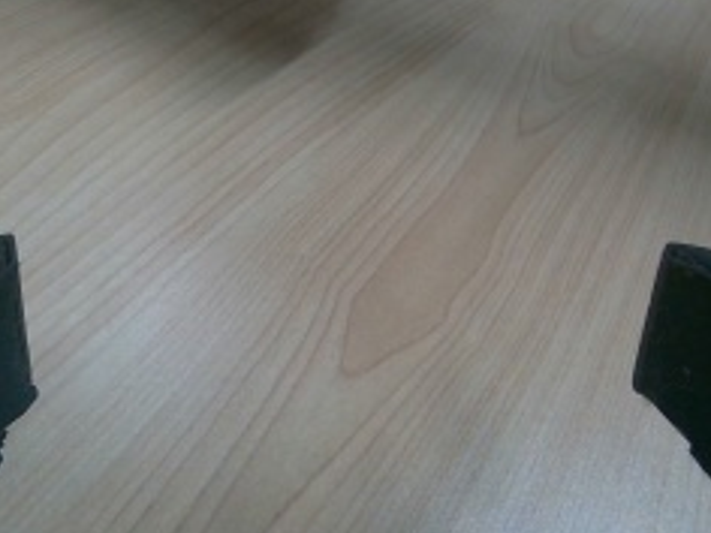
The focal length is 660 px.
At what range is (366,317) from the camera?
0.173 m

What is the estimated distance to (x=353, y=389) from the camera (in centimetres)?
15.7

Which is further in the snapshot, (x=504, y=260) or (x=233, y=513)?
(x=504, y=260)

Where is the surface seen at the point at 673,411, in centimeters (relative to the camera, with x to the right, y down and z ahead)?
(4.1, 1.9, 9.2)

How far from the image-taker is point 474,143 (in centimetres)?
23.5

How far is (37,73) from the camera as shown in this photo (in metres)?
0.212

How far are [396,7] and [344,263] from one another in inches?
6.31

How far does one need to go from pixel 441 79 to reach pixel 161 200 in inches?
5.06

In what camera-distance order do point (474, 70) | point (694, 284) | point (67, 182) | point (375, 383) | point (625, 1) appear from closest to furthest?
point (694, 284), point (375, 383), point (67, 182), point (474, 70), point (625, 1)

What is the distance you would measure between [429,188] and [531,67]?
0.100 meters

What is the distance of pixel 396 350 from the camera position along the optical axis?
168 millimetres

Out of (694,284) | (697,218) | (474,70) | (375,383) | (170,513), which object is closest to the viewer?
(694,284)

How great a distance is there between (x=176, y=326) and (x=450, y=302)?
0.242 feet

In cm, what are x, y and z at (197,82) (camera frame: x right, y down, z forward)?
(-5.7, -6.6, 22.7)

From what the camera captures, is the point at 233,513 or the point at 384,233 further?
the point at 384,233

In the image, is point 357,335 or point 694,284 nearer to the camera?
point 694,284

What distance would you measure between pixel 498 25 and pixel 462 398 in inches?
7.88

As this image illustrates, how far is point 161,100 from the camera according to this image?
216 mm

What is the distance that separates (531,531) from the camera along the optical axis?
145 millimetres

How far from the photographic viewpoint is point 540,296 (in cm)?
19.1

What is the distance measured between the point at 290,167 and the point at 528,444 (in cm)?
10.6

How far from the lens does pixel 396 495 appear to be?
143 millimetres

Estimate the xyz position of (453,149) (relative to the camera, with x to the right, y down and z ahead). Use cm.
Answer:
(3.3, -4.1, 23.0)
